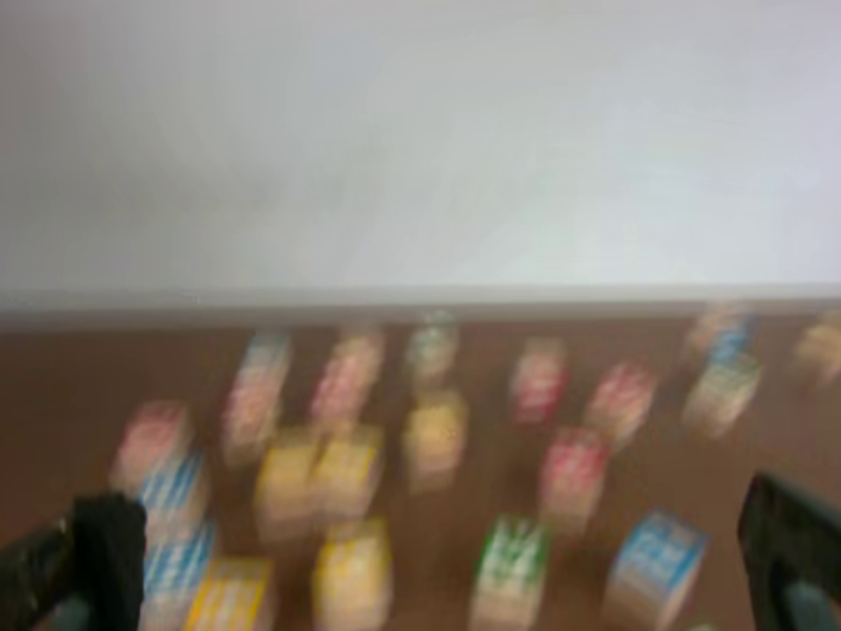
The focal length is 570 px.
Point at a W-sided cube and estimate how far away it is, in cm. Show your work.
Pixel: (515, 554)
Endpoints: (479, 570), (543, 582)
Apparent size = √((543 − 479)² + (582 − 570)²) = 65 px
Physical size ≈ 3.1 cm
Distance = focal length × physical size ÷ apparent size = 570 × 3.1 ÷ 65 = 27.2 cm
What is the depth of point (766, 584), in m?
0.085
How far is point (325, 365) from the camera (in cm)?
52.1
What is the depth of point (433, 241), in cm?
61.3
